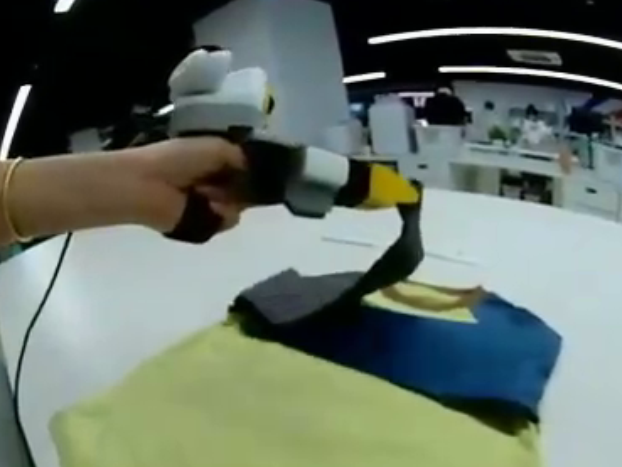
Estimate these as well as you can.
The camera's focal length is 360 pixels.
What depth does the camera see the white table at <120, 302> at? ~51.0 cm
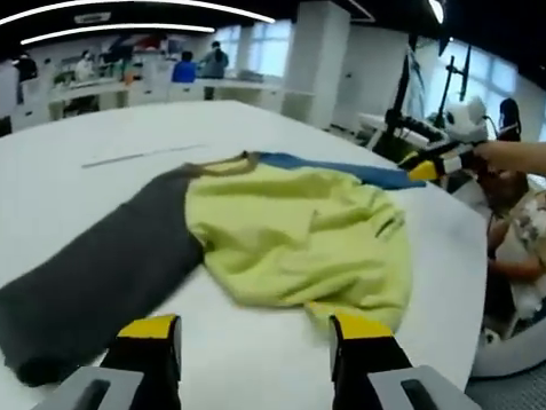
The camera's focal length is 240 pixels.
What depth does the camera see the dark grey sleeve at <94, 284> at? ~15.3 cm
